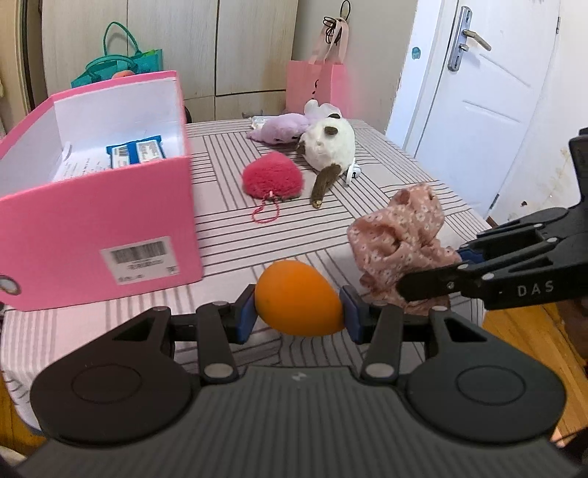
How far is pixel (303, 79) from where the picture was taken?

35.5 inches

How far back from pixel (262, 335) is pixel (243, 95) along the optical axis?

36.1 inches

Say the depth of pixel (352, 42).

28.9 inches

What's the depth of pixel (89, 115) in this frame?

11.4 inches

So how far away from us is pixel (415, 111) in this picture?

27.6 inches

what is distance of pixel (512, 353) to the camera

2.0 inches

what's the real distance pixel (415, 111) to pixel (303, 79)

17.1 inches

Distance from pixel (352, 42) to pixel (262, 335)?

35.4 inches

